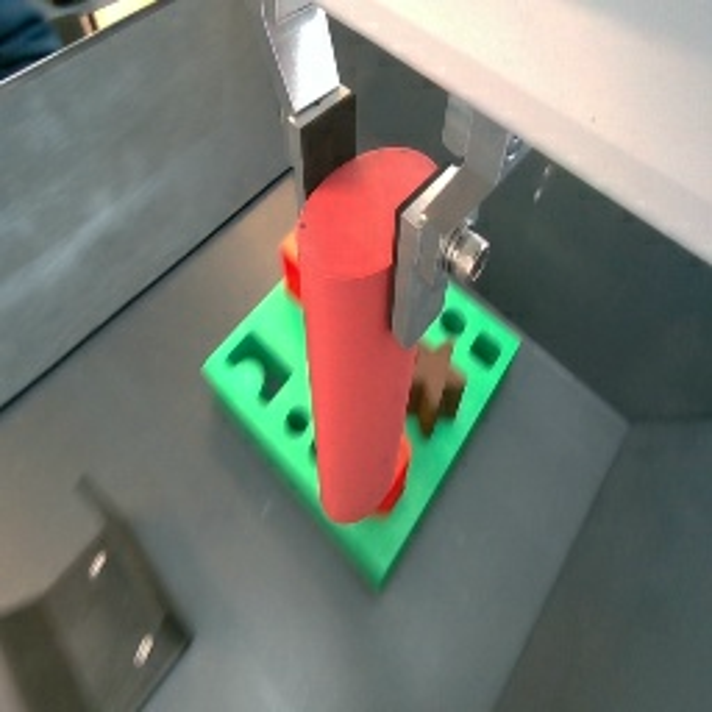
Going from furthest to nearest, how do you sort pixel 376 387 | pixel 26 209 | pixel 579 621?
pixel 26 209 > pixel 579 621 > pixel 376 387

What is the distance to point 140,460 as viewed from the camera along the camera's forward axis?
1.444 ft

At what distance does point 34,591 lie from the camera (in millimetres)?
387

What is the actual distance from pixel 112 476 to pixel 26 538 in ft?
0.270

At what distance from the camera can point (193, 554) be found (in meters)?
0.401

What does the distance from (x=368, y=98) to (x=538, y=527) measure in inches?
16.38

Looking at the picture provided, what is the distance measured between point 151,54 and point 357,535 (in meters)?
0.490

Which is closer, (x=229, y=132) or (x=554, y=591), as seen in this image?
(x=554, y=591)

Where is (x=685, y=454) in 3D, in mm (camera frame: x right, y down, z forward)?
(307, 68, 391)

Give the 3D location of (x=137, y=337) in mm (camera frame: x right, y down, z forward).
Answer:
(-246, -16, 504)

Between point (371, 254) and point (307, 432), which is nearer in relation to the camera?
point (371, 254)

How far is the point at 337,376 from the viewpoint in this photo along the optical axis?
0.519 ft

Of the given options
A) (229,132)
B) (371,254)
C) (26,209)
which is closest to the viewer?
(371,254)

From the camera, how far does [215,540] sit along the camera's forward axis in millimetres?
407

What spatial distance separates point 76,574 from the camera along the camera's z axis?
38.7 centimetres

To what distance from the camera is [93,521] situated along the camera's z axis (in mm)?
413

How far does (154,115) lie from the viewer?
530 mm

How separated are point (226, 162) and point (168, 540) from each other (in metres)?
0.367

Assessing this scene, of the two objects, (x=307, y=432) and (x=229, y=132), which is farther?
(x=229, y=132)

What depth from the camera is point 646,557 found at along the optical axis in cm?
35.1

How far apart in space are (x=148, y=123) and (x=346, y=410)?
0.488 m

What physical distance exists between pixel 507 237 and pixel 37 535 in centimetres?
52.8

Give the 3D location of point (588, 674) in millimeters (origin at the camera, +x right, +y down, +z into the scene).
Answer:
(180, 179, 321)
